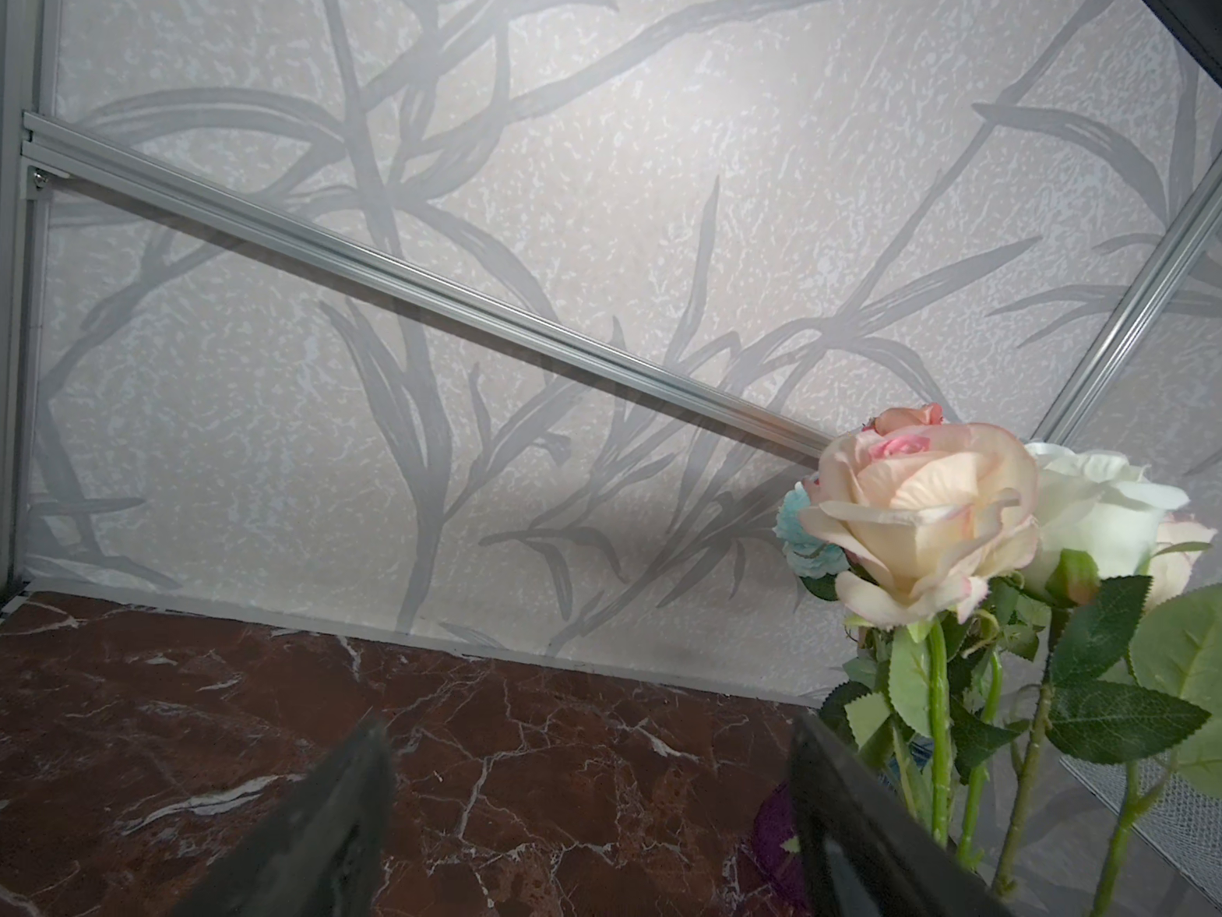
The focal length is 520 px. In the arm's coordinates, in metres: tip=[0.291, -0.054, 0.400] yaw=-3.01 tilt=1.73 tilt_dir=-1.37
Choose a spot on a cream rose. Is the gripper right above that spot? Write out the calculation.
Cream rose: pixel (919, 517)
Going straight down, the gripper lands: below the image
Gap right in the image: about 0.095 m
Gap up in the image: about 0.075 m
Image right, in the arm's axes = (cos(yaw), sin(yaw)) = (cos(-3.01), sin(-3.01)) = (-0.991, -0.131)
Image up, in the arm's axes = (-sin(yaw), cos(yaw)) = (0.131, -0.991)
Move = gap right * image right + gap up * image up = 0.095 * (-0.991, -0.131) + 0.075 * (0.131, -0.991) = (-0.084, -0.087) m
Target = tip + move = (0.291, -0.054) + (-0.084, -0.087) = (0.207, -0.141) m
Length of the move = sqrt((-0.084)^2 + (-0.087)^2) = 0.121 m
Lined up (within 0.02 m)? 0.121 >= 0.02, so no
